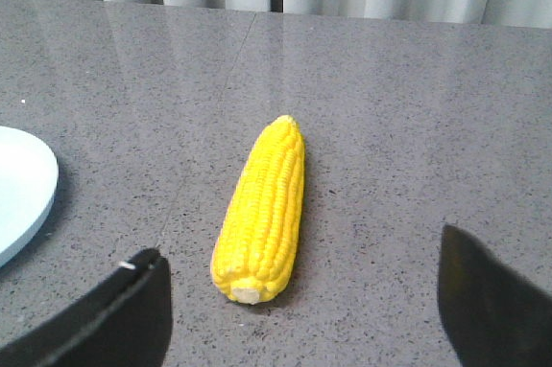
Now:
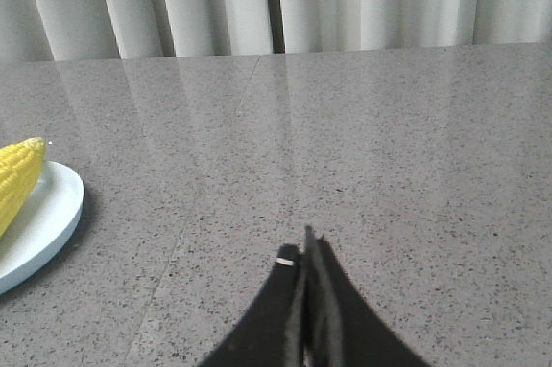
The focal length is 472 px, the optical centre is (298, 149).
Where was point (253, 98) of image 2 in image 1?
[247, 67]
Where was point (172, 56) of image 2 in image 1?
[160, 3]
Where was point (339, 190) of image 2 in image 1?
[332, 191]
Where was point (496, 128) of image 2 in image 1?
[500, 132]
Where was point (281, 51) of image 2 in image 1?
[279, 10]
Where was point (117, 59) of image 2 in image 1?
[100, 1]
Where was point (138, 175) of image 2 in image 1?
[118, 153]
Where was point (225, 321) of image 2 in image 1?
[204, 341]
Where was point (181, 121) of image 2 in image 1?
[168, 88]
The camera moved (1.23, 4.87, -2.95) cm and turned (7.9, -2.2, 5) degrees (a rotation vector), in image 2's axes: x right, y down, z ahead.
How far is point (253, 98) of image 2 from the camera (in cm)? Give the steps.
Match in image 1: (247, 67)
Lens distortion: small
With the camera's turn undone = (247, 67) rotated by (-7.9, 2.2, -5) degrees = (262, 137)
Parallax in y = 137 - 98 = 39 px
Pixels from centre = 137 - 149 = -12 px
Depth = (focal length * move down - pixels from centre * move ahead) / parallax = (472 * 4.87 - (-12) * (-2.95)) / 39 = (2298.64 - 35.4) / 39 = 2263.24 / 39 = 58.0 cm
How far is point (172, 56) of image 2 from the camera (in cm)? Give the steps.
Match in image 1: (160, 3)
Lens distortion: small
With the camera's turn undone = (160, 3) rotated by (-7.9, 2.2, -5) degrees = (174, 84)
Parallax in y = 84 - 56 = 28 px
Pixels from centre = 84 - 149 = -65 px
Depth = (focal length * move down - pixels from centre * move ahead) / parallax = (472 * 4.87 - (-65) * (-2.95)) / 28 = (2298.64 - 191.75) / 28 = 2106.89 / 28 = 75.2 cm
